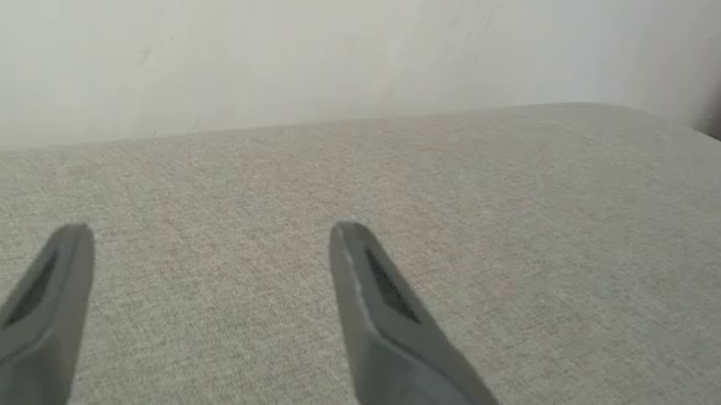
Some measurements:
* **the spot at pixel x=260, y=385 observed depth:** 16.5 cm
* **the spot at pixel x=624, y=69 / the spot at pixel x=637, y=29 distance:** 5.8 cm
* **the spot at pixel x=689, y=389 depth from viewpoint:** 21.5 cm
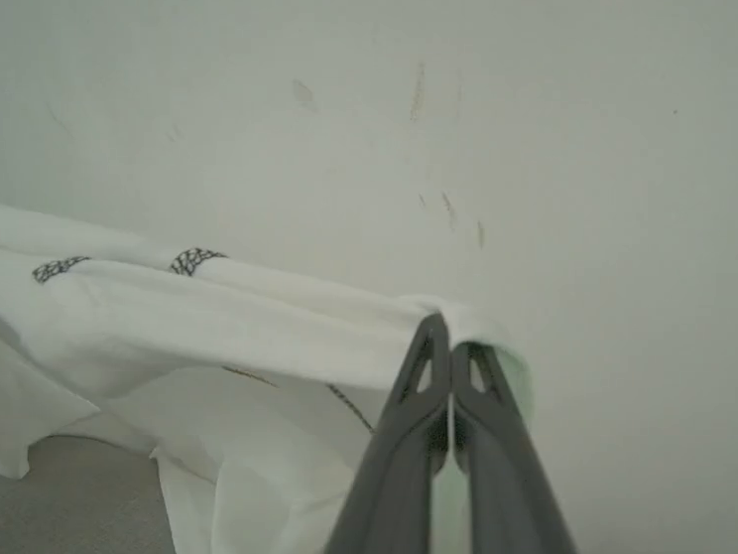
* **the spot at pixel x=528, y=61 observed depth:** 19.8 cm
* **the spot at pixel x=730, y=92 / the spot at pixel x=528, y=61 distance:** 8.2 cm
* **the spot at pixel x=220, y=8 depth from viewpoint:** 24.8 cm
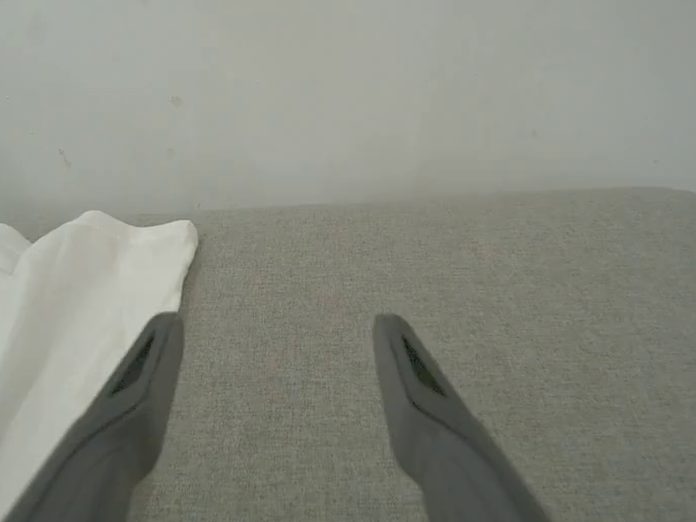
* **the spot at pixel x=681, y=77 observed depth:** 45.3 cm
* **the spot at pixel x=337, y=199 / the spot at pixel x=681, y=77 distance:** 31.0 cm
* **the spot at pixel x=685, y=6 depth from viewpoint:** 41.5 cm
